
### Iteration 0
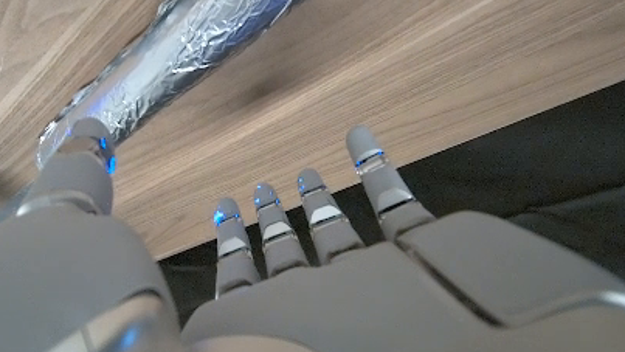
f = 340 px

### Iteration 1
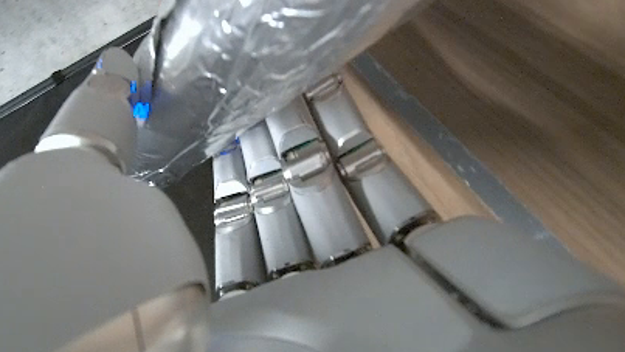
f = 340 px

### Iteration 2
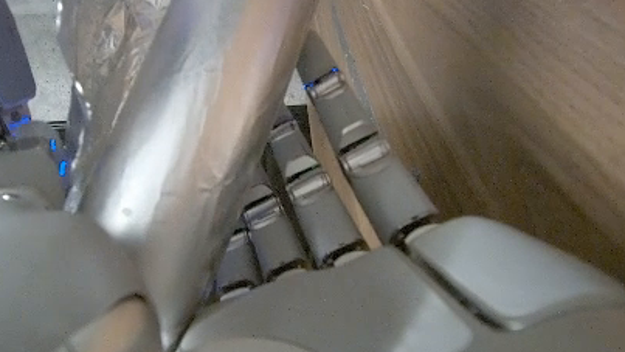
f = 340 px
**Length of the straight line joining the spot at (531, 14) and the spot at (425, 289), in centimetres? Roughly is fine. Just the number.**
15

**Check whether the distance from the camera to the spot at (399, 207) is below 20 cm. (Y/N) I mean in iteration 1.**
Y

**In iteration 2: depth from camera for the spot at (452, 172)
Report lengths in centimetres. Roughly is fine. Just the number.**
23

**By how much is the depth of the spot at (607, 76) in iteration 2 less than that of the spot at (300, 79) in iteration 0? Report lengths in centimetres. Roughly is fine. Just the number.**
17

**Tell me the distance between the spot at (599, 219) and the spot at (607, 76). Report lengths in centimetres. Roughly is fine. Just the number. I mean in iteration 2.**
4

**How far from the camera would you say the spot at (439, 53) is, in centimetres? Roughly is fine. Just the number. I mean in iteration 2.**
25

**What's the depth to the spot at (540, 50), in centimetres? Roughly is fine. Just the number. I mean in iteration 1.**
14

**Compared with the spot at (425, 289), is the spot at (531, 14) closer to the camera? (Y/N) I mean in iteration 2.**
N

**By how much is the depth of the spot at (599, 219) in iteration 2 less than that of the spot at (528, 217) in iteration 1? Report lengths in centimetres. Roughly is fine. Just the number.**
4

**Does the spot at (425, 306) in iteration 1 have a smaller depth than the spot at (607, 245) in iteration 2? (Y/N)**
Y

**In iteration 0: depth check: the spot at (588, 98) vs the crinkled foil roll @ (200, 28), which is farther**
spot at (588, 98)

